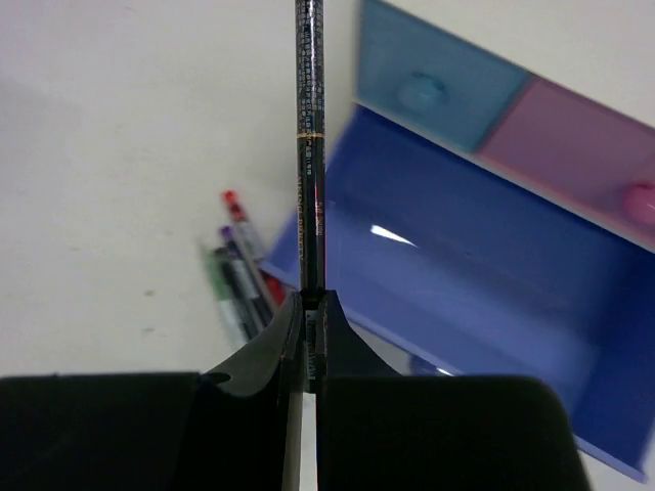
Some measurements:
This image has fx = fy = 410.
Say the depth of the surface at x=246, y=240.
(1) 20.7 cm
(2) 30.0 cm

2

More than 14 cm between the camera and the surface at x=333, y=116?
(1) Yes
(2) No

1

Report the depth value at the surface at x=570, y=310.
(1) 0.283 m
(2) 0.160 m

1

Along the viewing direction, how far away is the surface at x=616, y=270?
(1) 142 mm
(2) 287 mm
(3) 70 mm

2

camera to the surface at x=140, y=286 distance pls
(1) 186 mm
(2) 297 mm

2

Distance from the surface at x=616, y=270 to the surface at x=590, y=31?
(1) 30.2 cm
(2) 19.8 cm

2

